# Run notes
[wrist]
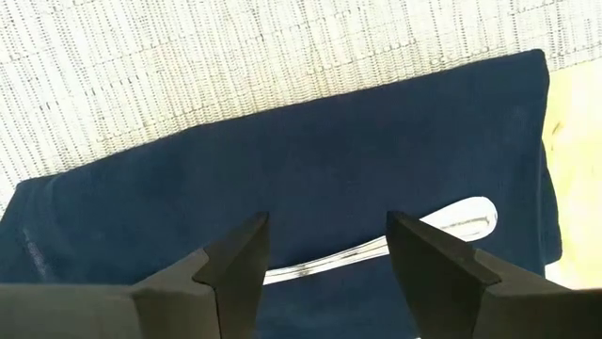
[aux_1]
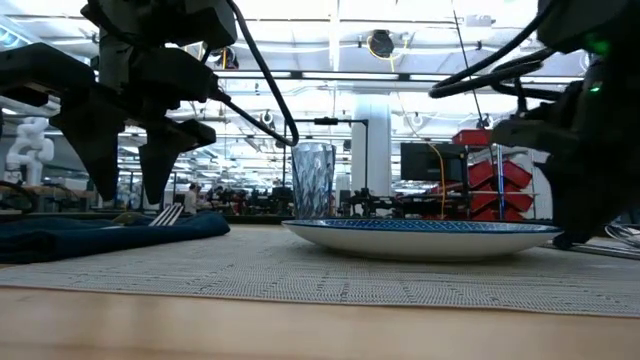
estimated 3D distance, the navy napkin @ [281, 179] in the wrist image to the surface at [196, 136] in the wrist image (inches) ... 1.6
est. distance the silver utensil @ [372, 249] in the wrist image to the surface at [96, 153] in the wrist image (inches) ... 5.3
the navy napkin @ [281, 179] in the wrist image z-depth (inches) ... 5.4
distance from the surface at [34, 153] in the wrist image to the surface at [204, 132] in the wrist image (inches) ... 3.1
